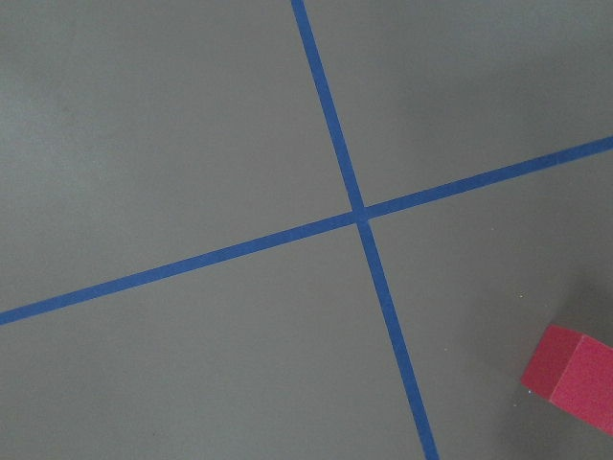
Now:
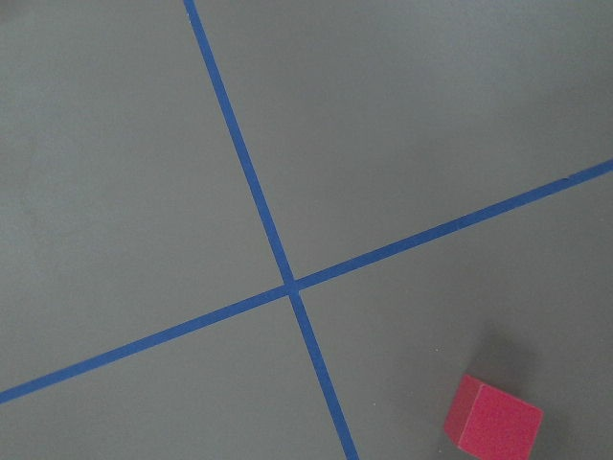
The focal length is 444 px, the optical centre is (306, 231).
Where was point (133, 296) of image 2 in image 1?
[181, 211]
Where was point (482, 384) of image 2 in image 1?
[583, 336]
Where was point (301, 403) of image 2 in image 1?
[363, 342]
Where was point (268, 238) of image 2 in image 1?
[338, 157]
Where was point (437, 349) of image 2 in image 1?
[521, 295]
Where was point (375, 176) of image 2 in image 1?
[467, 96]
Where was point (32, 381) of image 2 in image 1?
[64, 296]
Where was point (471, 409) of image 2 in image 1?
[568, 361]
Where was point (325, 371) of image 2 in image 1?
[392, 309]
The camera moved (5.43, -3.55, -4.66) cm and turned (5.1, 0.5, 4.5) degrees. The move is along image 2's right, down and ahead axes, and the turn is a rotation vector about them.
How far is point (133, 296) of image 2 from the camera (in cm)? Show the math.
Same point in image 1: (181, 211)
Lens distortion: small
Without the rotation = (181, 211) rotated by (-5.1, -0.5, -4.5) degrees = (177, 261)
Disparity in x = 177 - 133 = 44 px
Pixels from centre = 177 - 306 = -129 px
Depth = (focal length * move right - pixels from centre * move ahead) / disparity = (444 * 5.43 - (-129) * (-4.66)) / 44 = (2410.92 - 601.14) / 44 = 1809.78 / 44 = 41.1 cm
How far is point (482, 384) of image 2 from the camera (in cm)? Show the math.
Same point in image 1: (583, 336)
Lens distortion: small
Without the rotation = (583, 336) rotated by (-5.1, -0.5, -4.5) degrees = (593, 355)
Disparity in x = 593 - 482 = 111 px
Pixels from centre = 593 - 306 = 287 px
Depth = (focal length * move right - pixels from centre * move ahead) / disparity = (444 * 5.43 - 287 * (-4.66)) / 111 = (2410.92 - (-1337.42)) / 111 = 3748.34 / 111 = 33.8 cm
